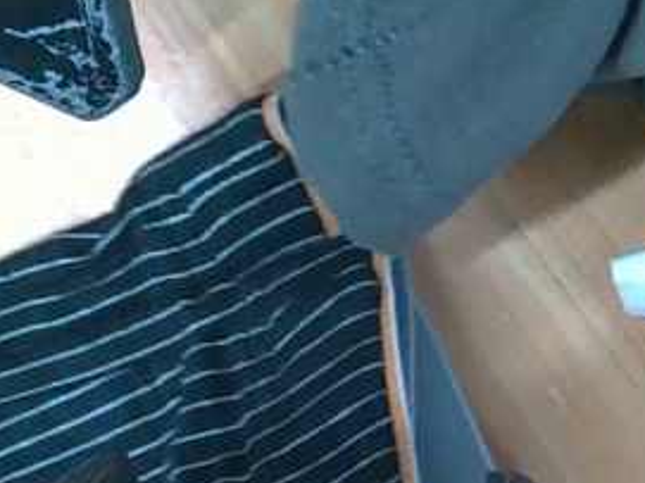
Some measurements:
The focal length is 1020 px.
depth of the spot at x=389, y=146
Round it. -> Approximately 13 cm.
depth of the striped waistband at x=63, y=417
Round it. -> Approximately 19 cm.
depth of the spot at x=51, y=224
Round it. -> Approximately 20 cm.
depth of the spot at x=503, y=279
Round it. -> Approximately 17 cm.
